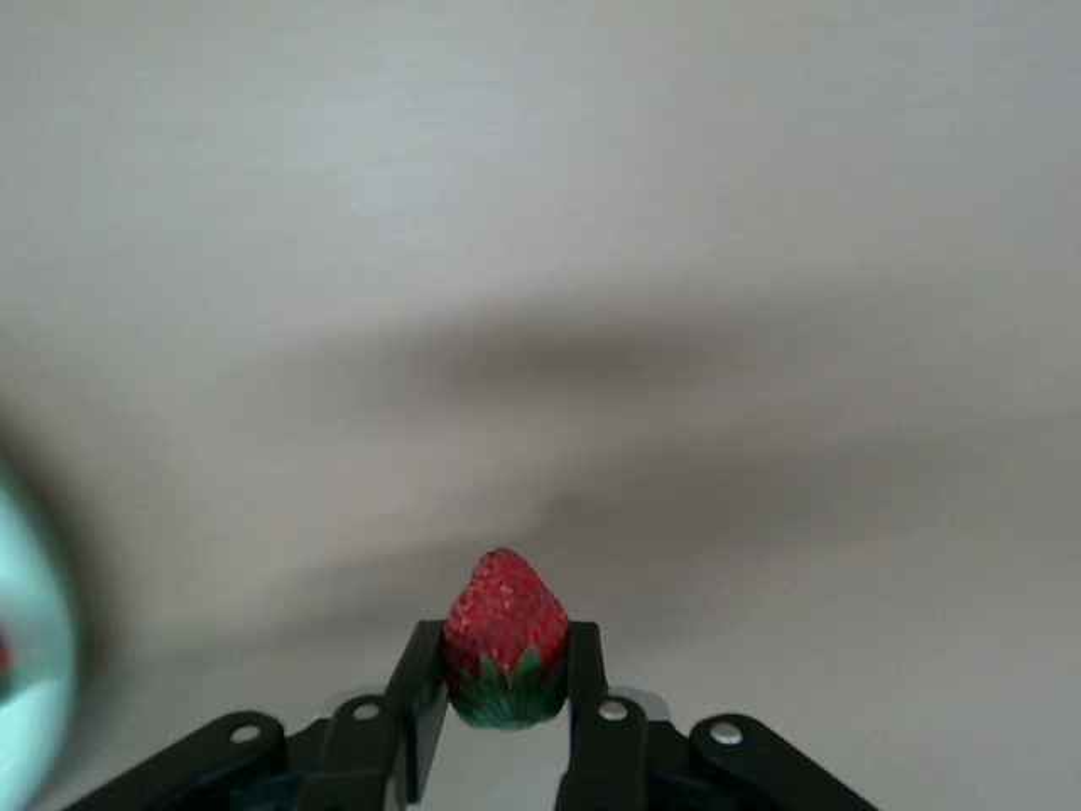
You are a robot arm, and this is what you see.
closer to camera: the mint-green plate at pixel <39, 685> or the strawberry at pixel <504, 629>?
Weighing the mint-green plate at pixel <39, 685> against the strawberry at pixel <504, 629> for camera distance, the nearer is the strawberry.
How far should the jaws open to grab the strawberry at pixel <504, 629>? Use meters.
The strawberry at pixel <504, 629> is approximately 0.027m in width.
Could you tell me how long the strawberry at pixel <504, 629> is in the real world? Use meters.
Measured along its longest side, the strawberry at pixel <504, 629> is about 0.039m.
